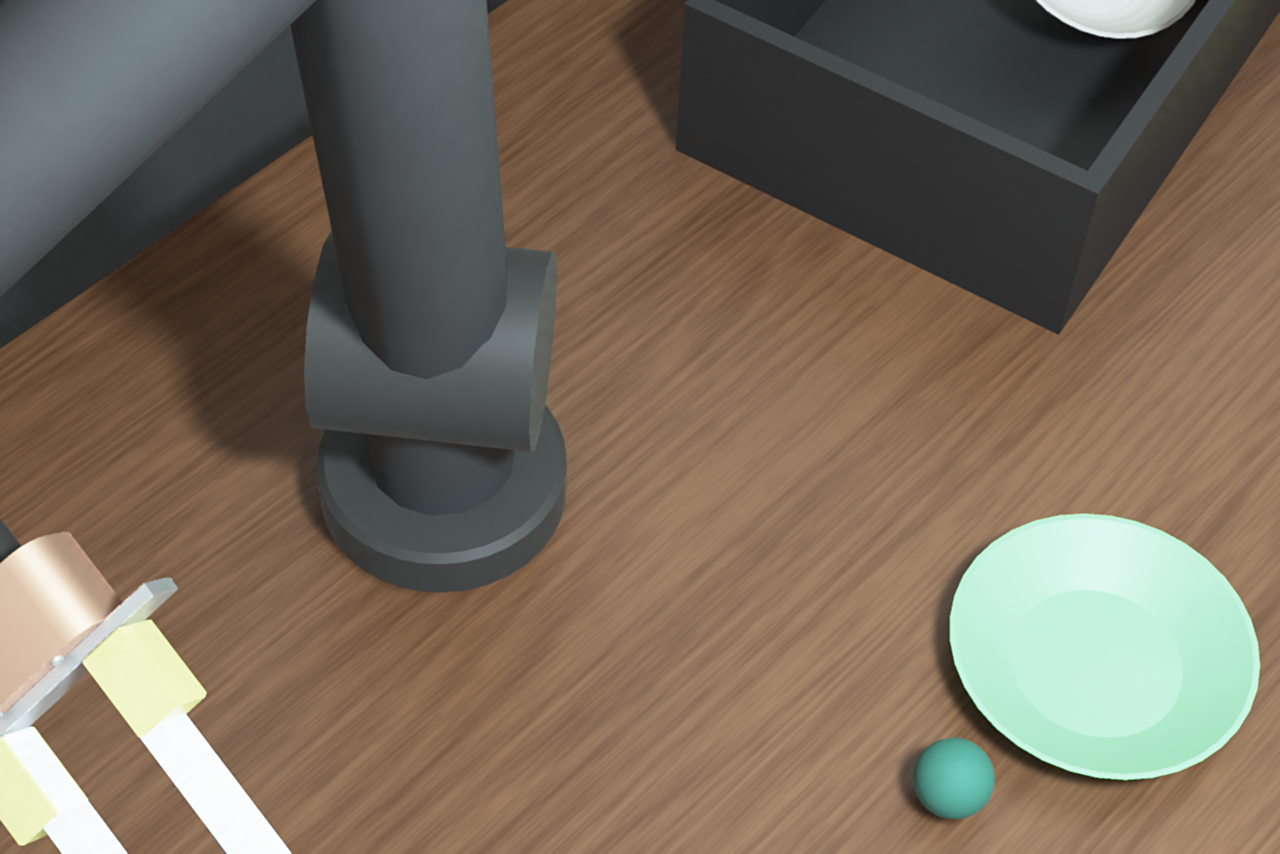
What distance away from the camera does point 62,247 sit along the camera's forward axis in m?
1.501

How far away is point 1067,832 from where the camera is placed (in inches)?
45.23

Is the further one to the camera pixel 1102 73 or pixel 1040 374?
pixel 1102 73

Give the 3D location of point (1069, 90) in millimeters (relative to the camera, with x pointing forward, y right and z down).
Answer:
(1453, 268, -210)

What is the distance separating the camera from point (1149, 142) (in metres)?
1.307

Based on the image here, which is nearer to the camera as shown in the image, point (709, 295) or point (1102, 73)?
point (709, 295)

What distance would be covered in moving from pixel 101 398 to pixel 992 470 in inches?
19.47

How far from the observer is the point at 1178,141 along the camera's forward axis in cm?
139.2

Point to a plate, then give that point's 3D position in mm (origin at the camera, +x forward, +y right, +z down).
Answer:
(1104,646), at (1209, 242, 114)

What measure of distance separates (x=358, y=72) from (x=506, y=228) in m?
0.486

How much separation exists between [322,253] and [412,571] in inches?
7.17

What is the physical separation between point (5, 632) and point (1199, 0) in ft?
3.118

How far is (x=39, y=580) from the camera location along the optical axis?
33.48 inches

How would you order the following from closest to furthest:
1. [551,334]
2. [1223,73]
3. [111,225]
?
[551,334] < [1223,73] < [111,225]

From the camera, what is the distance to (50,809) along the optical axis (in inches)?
33.92

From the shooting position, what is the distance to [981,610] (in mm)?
1206

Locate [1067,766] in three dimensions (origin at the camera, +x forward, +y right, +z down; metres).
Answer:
(1.143, 0.210, 0.167)

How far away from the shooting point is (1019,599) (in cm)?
122.1
